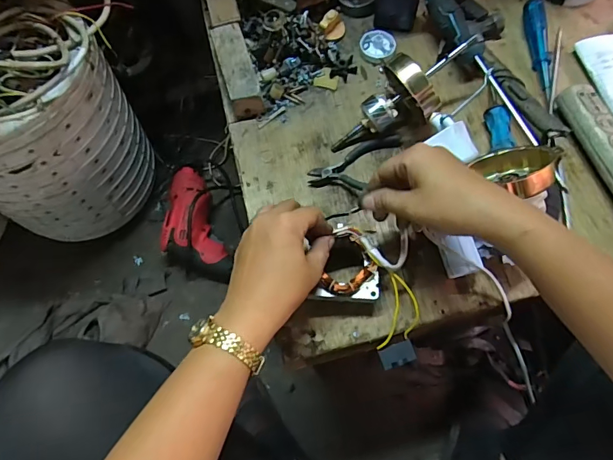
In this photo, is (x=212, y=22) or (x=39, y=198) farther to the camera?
(x=39, y=198)

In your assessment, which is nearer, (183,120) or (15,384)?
(15,384)

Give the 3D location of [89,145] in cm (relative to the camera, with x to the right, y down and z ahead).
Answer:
(-31.1, -12.2, 61.2)

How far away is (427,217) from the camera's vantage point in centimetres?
32.9

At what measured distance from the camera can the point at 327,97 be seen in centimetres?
54.5

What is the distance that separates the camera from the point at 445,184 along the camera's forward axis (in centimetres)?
32.1

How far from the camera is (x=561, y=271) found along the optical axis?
0.29 metres

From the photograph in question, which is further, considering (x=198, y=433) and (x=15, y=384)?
(x=15, y=384)

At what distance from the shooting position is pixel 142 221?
0.86 meters

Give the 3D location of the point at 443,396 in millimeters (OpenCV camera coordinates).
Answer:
(221, 267, 704)

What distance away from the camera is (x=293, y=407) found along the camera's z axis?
720 mm

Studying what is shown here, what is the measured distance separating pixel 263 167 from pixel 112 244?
0.49 metres

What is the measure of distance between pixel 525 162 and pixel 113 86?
22.44 inches

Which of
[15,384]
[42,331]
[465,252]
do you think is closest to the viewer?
[15,384]

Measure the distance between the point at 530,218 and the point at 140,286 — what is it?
694 mm

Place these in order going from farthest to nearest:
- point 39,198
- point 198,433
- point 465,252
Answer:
point 39,198, point 465,252, point 198,433

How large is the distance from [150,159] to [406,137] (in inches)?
20.28

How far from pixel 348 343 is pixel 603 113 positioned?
0.39 metres

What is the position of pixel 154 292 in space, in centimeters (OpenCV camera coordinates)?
(-27.9, 11.3, 79.1)

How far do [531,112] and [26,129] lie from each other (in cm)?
59.2

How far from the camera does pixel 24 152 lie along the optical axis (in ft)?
1.77

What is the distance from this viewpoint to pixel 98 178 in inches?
26.50

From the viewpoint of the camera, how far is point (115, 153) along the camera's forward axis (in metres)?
0.68
